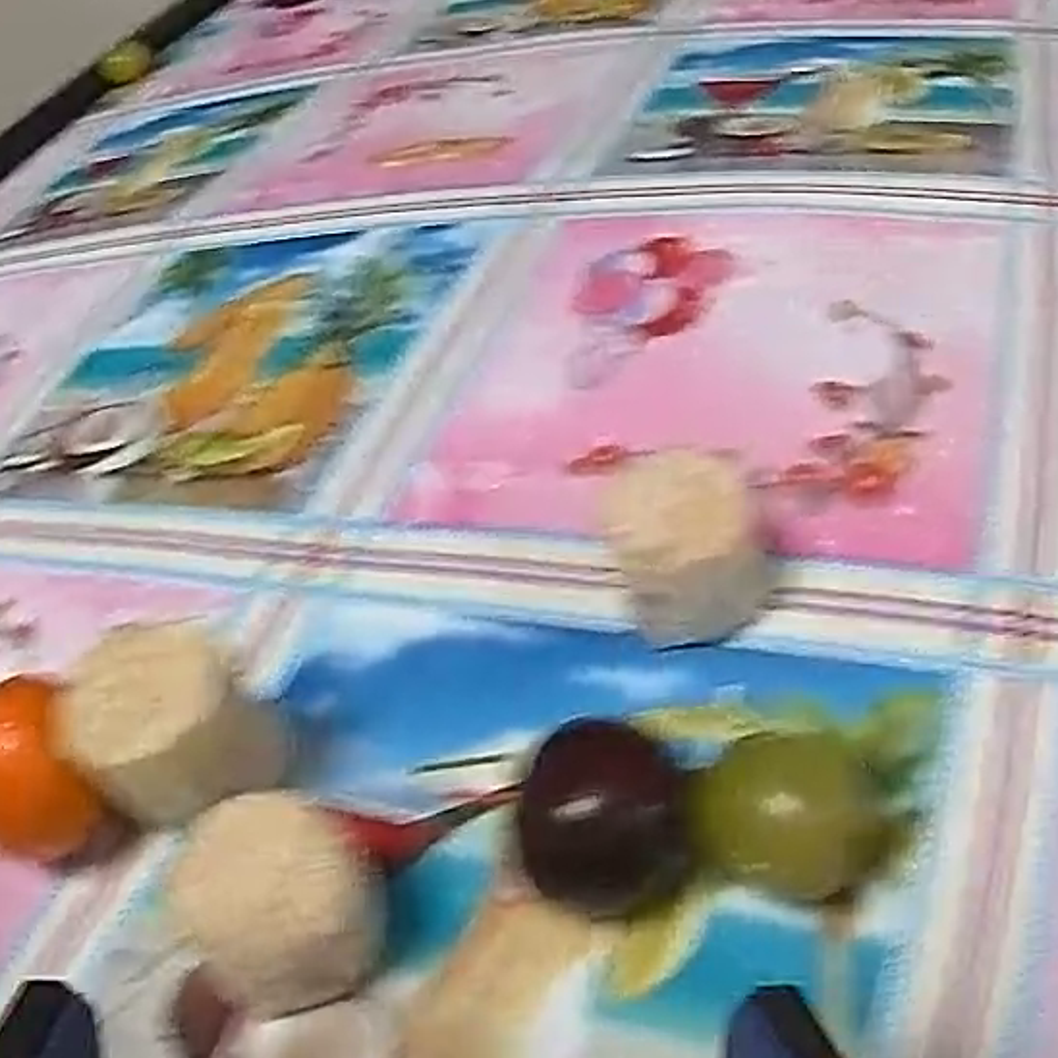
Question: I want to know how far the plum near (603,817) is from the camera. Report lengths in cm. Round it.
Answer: Close to 17 centimeters.

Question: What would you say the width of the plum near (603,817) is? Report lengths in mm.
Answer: Just about 27 millimeters.

